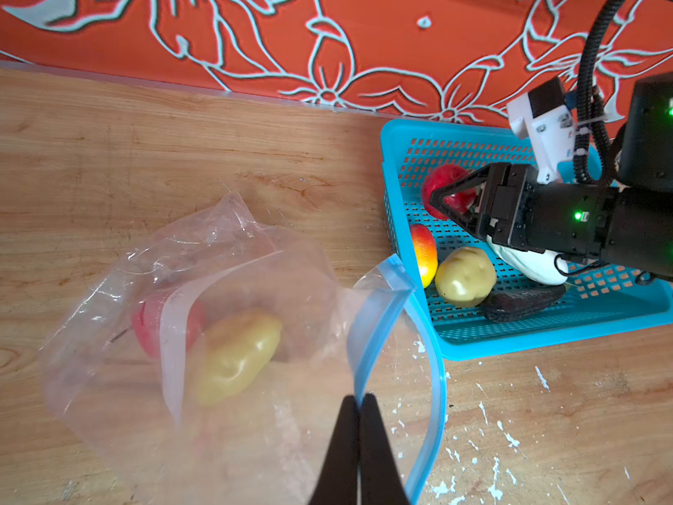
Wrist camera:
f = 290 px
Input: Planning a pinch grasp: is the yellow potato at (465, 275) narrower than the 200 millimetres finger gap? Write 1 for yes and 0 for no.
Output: 1
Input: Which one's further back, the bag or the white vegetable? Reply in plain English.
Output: The white vegetable, I'd say.
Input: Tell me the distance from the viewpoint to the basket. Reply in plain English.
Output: It's 406 millimetres away.
